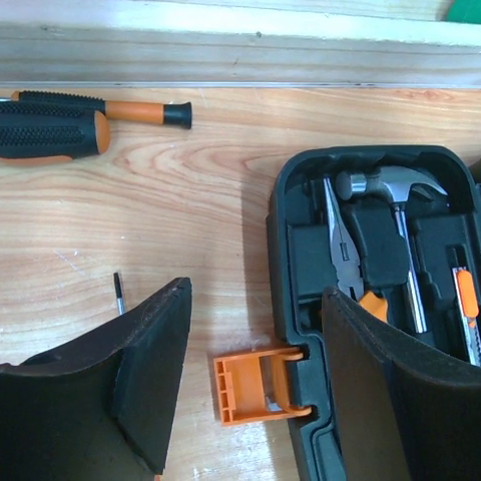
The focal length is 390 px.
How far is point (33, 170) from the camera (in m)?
0.209
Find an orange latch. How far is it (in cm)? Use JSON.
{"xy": [248, 400], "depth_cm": 21.5}
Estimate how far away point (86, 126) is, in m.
0.193
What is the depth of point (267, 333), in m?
0.231
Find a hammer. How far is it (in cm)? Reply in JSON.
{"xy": [393, 184], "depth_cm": 24.5}
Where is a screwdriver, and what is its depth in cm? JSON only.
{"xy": [16, 132], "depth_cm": 18.4}
